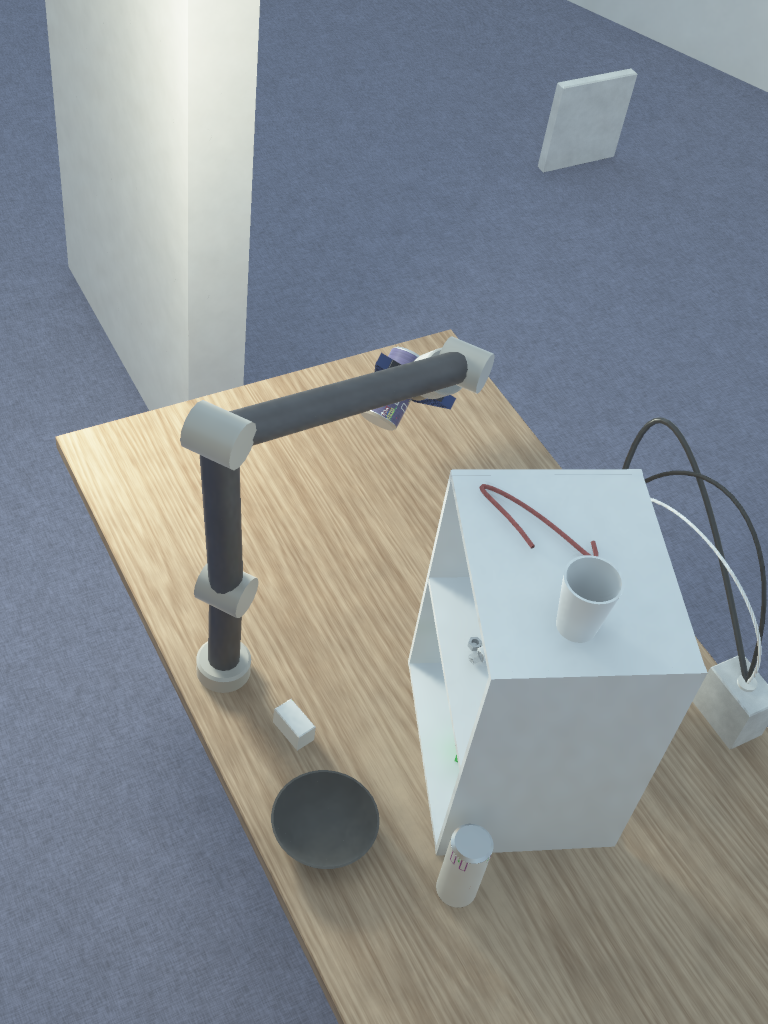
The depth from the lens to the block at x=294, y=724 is 177 centimeters.
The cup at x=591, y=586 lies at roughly 144 centimeters from the camera.
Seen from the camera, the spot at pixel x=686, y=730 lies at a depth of 188 centimeters.
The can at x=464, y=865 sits 157 centimeters from the camera.
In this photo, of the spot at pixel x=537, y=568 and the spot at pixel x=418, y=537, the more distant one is the spot at pixel x=418, y=537.
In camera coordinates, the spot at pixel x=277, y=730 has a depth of 180 centimeters.
